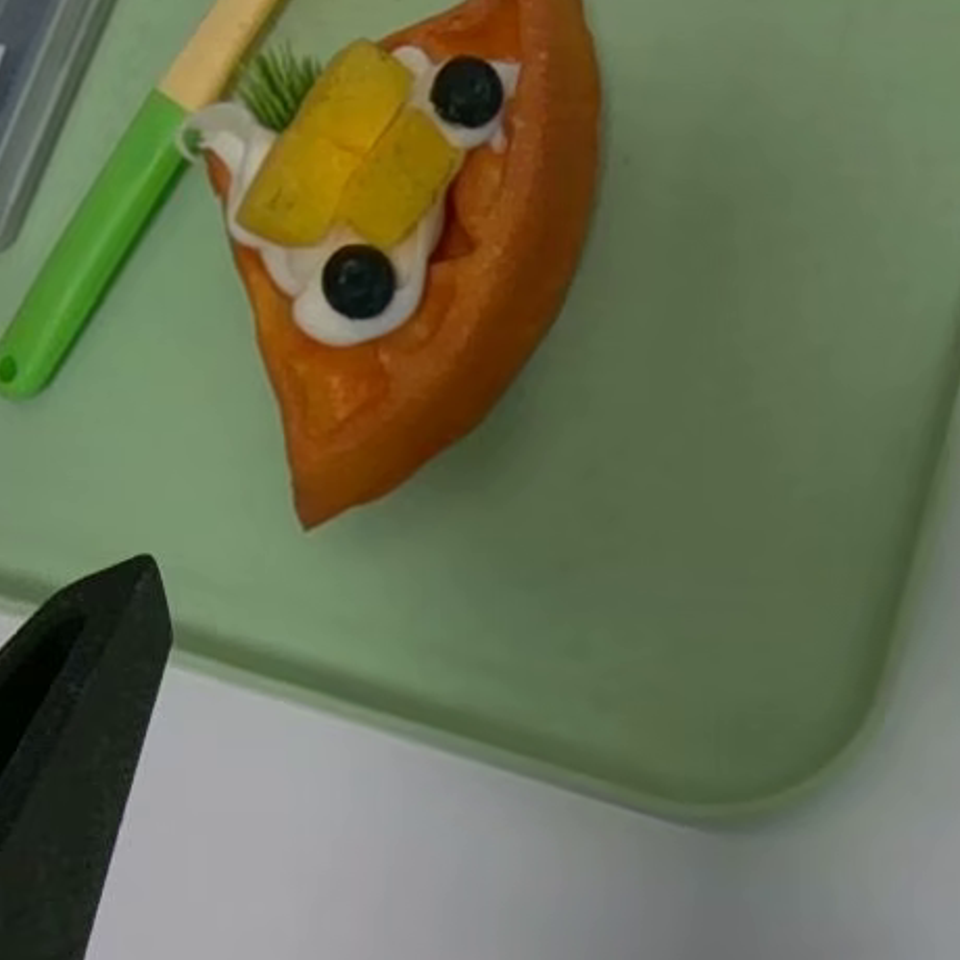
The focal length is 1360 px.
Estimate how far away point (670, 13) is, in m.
0.277
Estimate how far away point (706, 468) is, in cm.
26.9
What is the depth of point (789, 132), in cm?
26.8
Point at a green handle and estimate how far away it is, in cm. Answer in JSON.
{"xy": [55, 282], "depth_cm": 30.3}
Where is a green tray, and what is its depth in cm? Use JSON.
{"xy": [602, 612], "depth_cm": 27.3}
